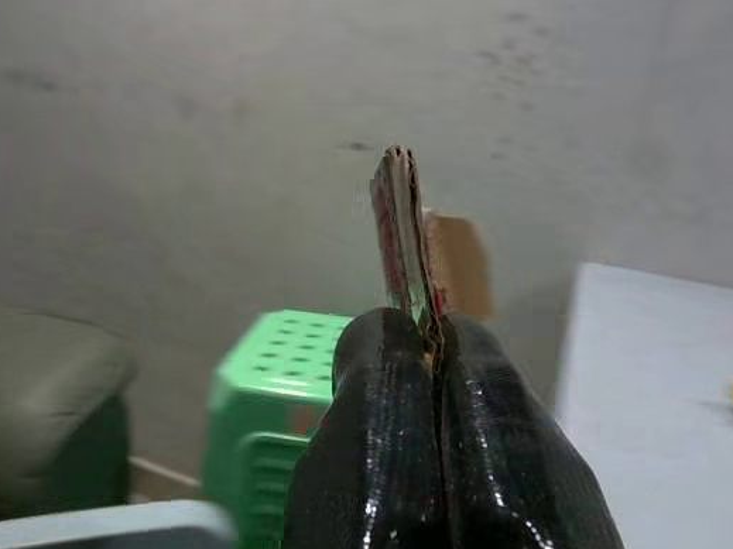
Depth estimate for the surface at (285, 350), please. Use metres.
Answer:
The camera is 0.725 metres from the surface at (285, 350).
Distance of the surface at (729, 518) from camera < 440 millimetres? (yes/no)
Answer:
yes
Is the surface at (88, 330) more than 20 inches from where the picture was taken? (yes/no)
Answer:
yes
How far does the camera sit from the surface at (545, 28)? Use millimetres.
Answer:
788 millimetres.
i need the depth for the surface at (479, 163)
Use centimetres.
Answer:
Depth: 83.6 centimetres.
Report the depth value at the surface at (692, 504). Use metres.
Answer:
It's roughly 0.263 metres from the lens.
